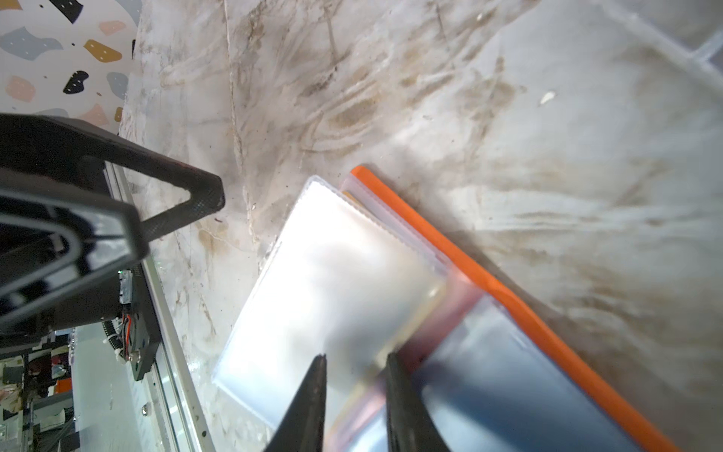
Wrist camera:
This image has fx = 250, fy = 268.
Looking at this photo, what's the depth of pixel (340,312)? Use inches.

Maybe 3.8 in.

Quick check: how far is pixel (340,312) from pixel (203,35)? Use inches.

Just about 10.2 in.

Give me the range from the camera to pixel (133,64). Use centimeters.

Roughly 36.6 cm from the viewpoint.

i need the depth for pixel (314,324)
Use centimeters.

It's roughly 9.9 cm from the lens.

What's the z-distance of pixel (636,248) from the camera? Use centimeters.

Around 6.3 cm.

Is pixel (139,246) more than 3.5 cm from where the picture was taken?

yes

